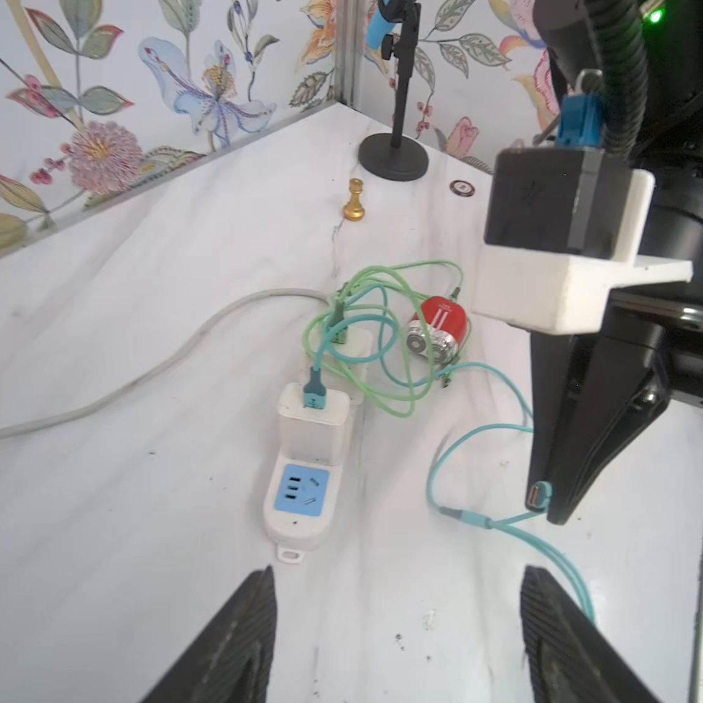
gap fingertips the white adapter seen at (x=315, y=429) - 19.2 cm
